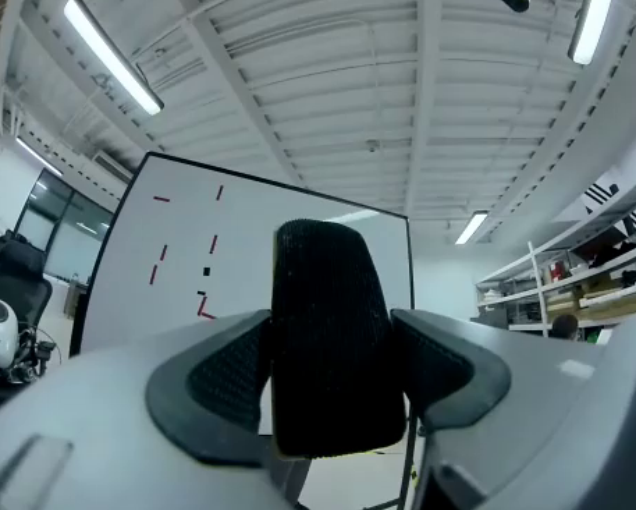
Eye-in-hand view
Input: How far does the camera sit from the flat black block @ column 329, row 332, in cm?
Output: 10.3cm
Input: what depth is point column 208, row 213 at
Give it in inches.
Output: 27.2in
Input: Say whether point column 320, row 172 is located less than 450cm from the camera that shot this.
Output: yes
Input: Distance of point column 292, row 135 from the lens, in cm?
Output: 200.2cm
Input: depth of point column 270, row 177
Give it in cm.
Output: 277.7cm
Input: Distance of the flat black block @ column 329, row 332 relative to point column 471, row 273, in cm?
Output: 473.4cm
